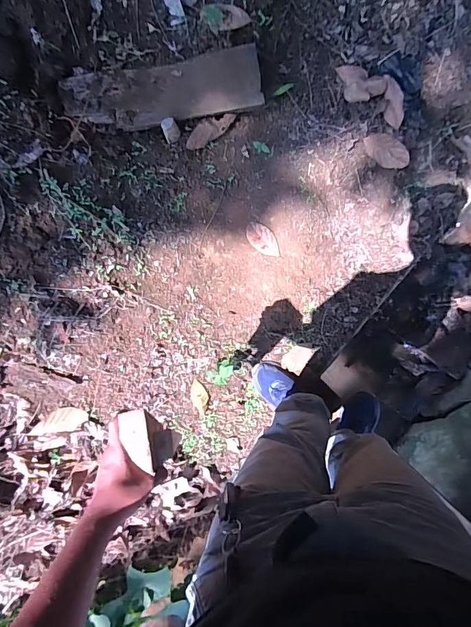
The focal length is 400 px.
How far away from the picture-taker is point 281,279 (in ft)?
3.843

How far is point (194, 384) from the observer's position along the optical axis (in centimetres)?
123.7

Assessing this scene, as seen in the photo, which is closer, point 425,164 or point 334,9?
point 334,9

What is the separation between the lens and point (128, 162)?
959 millimetres

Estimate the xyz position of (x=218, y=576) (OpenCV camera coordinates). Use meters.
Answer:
(-0.020, 0.309, 0.465)

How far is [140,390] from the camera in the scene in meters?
1.186

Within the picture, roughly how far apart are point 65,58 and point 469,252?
175.1 cm

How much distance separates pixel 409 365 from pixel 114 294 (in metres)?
1.502

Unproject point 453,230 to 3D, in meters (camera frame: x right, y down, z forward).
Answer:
(0.969, -0.368, 1.760)

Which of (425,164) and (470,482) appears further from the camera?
(470,482)

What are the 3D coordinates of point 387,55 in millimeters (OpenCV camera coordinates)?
(367, -622, 955)

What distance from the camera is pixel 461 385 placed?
1767 millimetres

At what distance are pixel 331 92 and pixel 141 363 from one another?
2.879 feet

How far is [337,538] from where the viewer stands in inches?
17.74

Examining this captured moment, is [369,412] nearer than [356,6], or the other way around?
[356,6]

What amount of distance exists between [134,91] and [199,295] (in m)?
0.530

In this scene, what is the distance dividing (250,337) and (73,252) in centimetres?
56.3

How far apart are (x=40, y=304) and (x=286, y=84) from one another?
0.810 m

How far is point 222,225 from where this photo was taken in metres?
1.091

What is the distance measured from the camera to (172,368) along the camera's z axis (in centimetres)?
119.5

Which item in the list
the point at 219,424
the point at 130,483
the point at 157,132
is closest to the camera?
the point at 130,483

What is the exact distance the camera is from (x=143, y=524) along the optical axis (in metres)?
1.314

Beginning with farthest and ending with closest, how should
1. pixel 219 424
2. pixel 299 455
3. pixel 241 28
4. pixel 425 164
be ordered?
pixel 219 424, pixel 425 164, pixel 241 28, pixel 299 455
